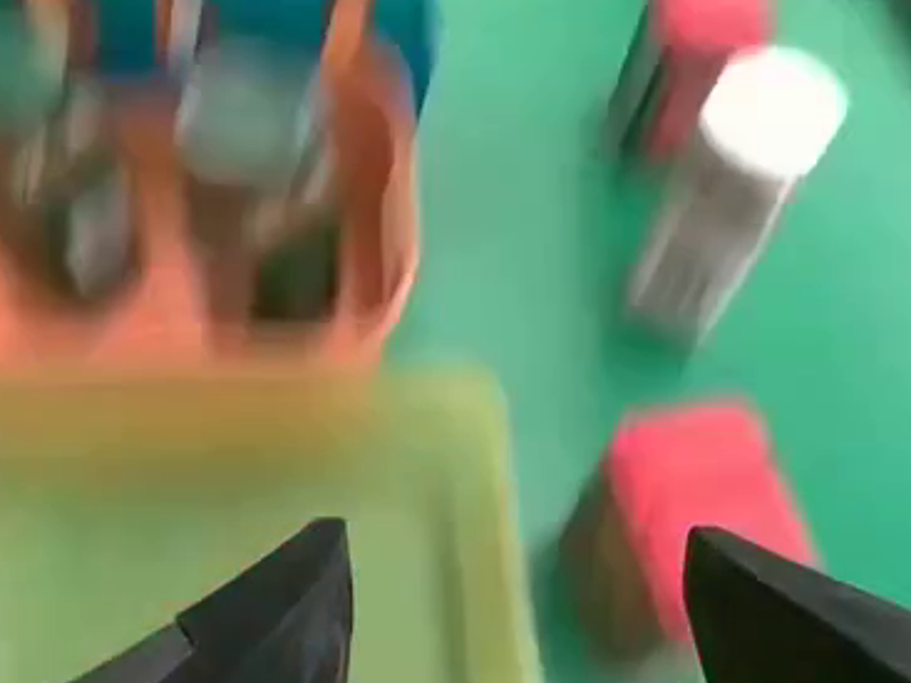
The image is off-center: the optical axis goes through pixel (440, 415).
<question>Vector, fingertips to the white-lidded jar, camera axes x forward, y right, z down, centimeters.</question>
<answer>(17.1, 10.3, -12.5)</answer>
